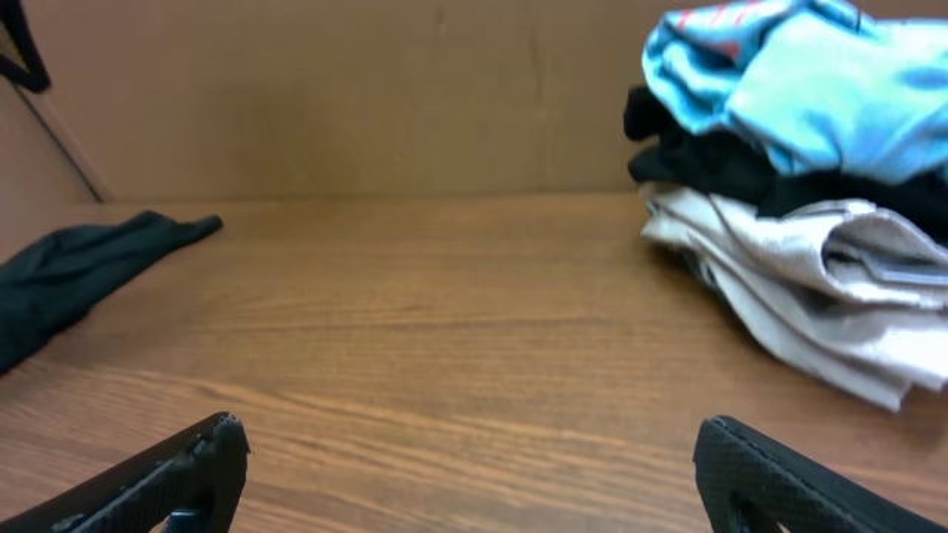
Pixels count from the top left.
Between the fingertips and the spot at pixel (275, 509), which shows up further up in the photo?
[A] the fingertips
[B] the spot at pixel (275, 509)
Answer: [A] the fingertips
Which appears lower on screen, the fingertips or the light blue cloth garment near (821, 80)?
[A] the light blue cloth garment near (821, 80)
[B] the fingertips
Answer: [B] the fingertips
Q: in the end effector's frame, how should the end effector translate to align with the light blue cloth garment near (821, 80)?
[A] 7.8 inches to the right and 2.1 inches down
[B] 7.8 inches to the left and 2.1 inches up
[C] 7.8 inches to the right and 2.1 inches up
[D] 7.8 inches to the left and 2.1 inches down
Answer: [C] 7.8 inches to the right and 2.1 inches up
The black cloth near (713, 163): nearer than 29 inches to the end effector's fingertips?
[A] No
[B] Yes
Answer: [B] Yes
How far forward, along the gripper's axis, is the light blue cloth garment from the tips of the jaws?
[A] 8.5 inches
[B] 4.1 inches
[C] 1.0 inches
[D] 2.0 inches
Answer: [A] 8.5 inches
